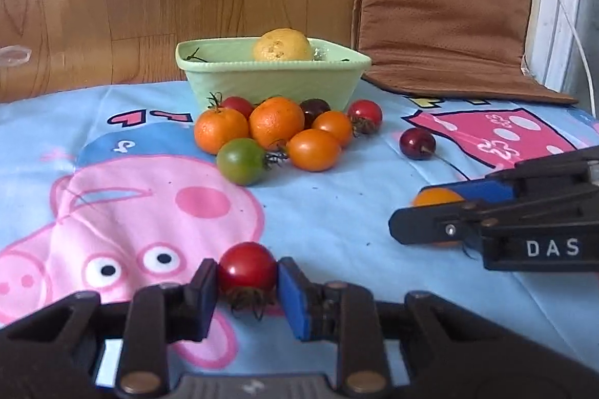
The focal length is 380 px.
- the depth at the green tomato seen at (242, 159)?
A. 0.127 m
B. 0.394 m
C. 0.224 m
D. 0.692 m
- C
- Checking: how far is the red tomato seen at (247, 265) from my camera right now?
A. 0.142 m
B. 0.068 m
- A
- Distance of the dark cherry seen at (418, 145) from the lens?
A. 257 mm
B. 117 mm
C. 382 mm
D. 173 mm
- A
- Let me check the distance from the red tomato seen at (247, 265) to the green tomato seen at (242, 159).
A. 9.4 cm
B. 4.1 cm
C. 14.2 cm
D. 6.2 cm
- A
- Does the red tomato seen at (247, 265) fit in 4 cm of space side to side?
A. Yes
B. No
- A
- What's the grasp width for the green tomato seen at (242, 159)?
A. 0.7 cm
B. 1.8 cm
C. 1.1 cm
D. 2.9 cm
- D
